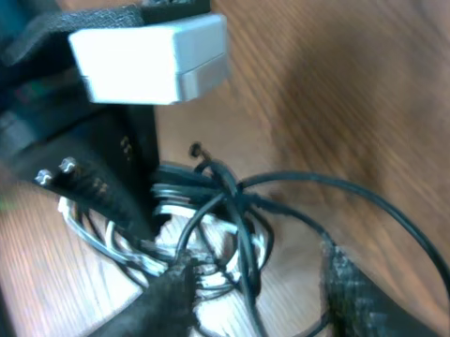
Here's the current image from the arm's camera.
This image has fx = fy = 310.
Q: Tell me how wide the white plug is. Use centimetres. Leave out the unit.
A: 2.4
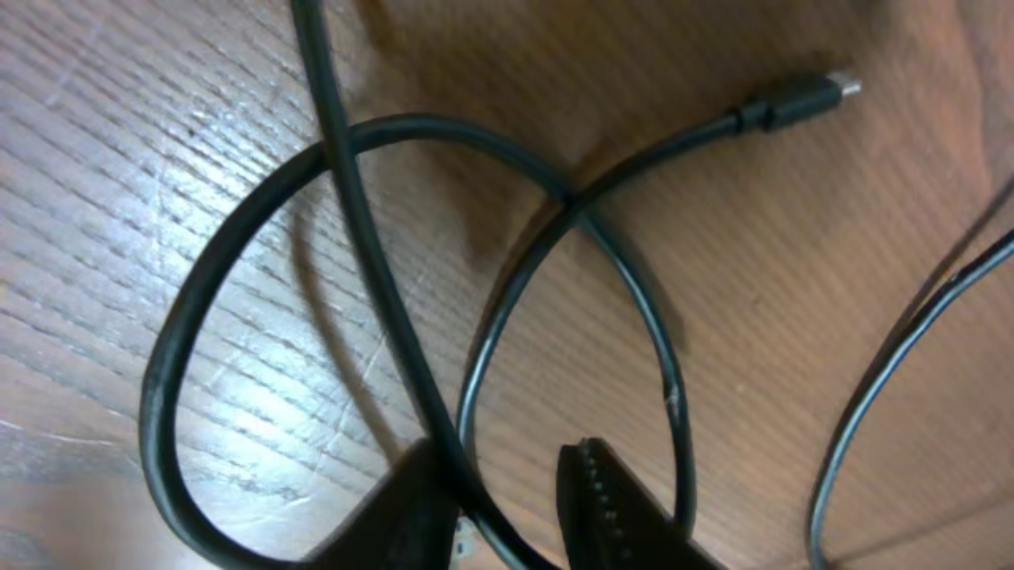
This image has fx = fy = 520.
Q: Tell me how wide the small plug is. Use centimetres. Leave out the unit.
A: 1.0
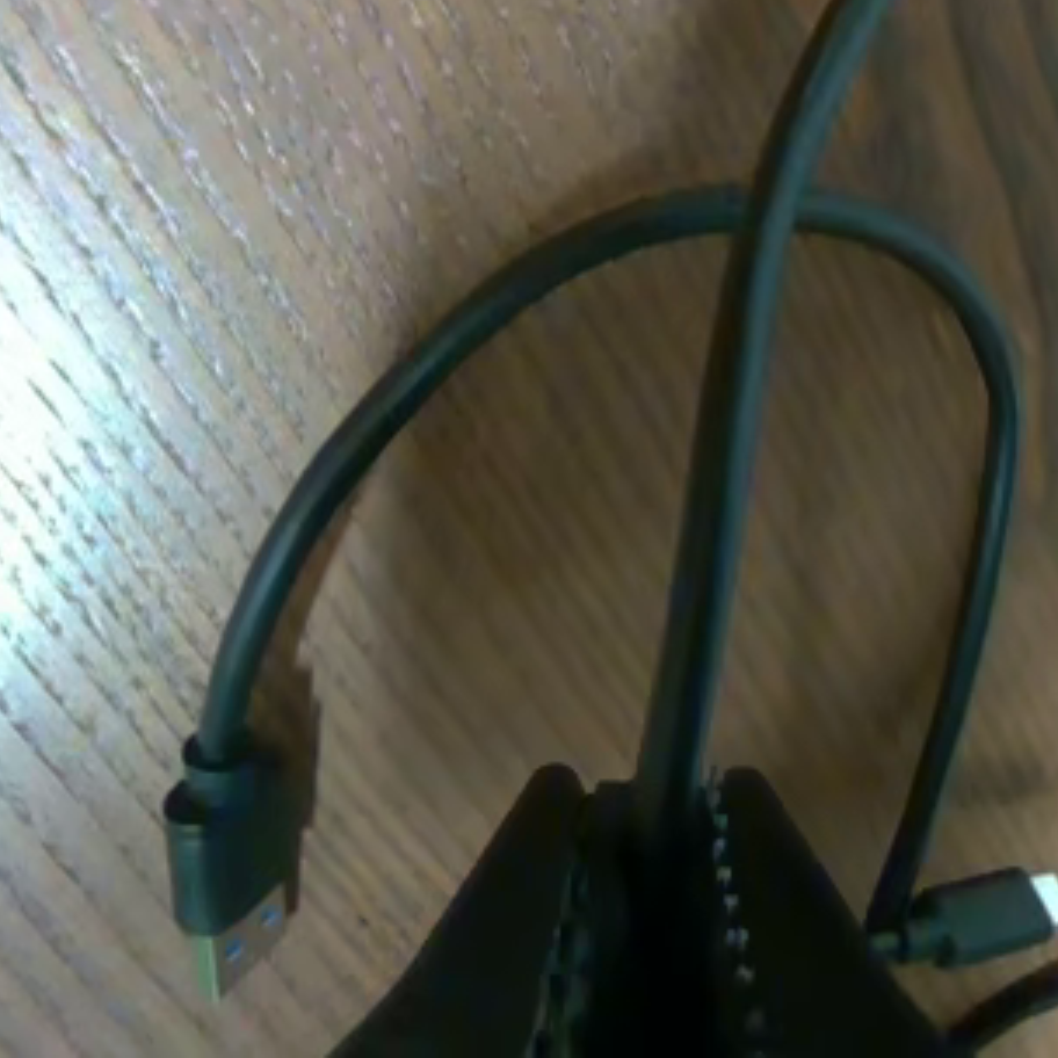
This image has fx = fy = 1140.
Q: Tell me how wide the plug at column 231, row 809 is. Use centimetres. Leave out the unit.
A: 1.5
